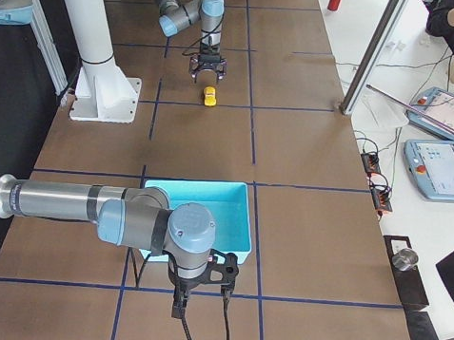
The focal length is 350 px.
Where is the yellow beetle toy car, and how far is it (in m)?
(209, 91), 1.474 m
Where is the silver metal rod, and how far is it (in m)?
(432, 119), 1.500 m
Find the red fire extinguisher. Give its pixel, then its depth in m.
(334, 3), 2.090 m
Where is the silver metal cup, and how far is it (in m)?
(403, 259), 1.083 m
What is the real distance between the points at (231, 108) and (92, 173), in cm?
62.5
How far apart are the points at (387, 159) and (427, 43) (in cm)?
97.3
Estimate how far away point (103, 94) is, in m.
1.376
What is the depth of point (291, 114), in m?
1.449
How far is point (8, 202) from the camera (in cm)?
71.9
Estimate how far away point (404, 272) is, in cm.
108.6
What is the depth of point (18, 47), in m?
1.274
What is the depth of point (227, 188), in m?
1.141
